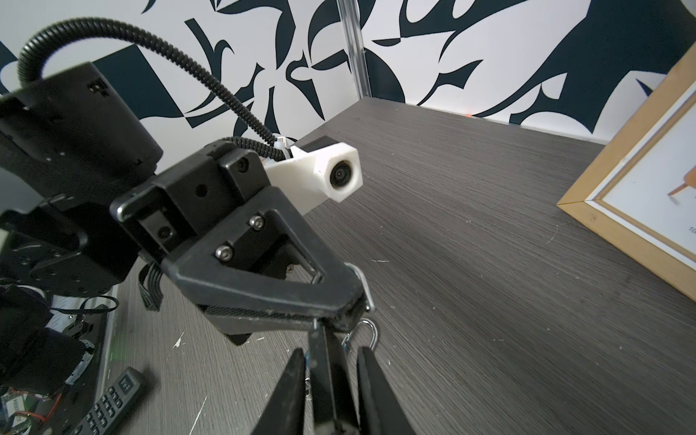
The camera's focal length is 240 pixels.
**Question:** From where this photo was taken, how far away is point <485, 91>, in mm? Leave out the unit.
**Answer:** 472

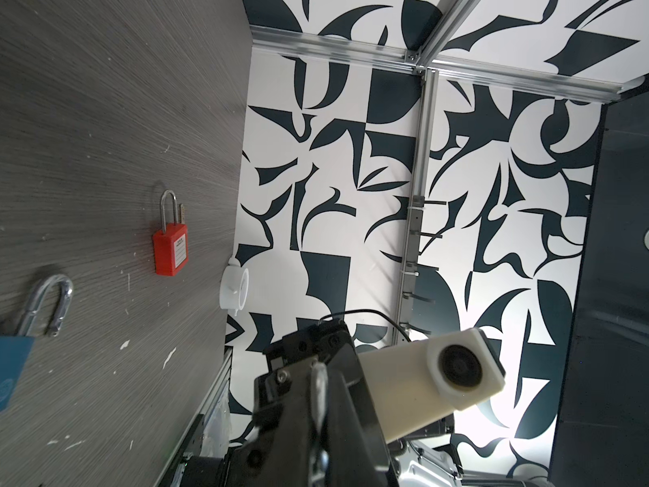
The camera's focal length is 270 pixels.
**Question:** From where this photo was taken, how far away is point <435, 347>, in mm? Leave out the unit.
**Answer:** 161

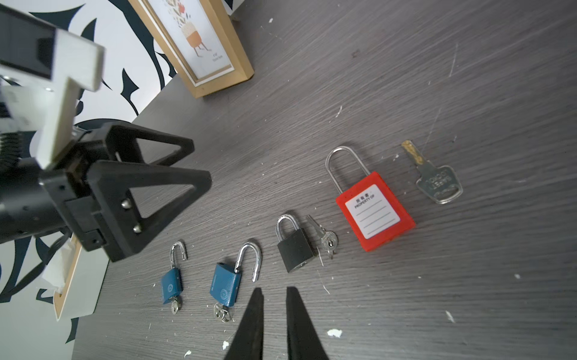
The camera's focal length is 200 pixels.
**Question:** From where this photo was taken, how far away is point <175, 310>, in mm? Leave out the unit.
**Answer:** 286

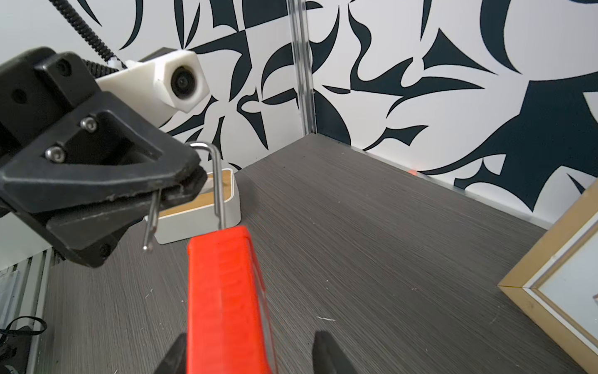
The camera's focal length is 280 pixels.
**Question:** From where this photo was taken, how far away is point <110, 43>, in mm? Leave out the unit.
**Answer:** 501

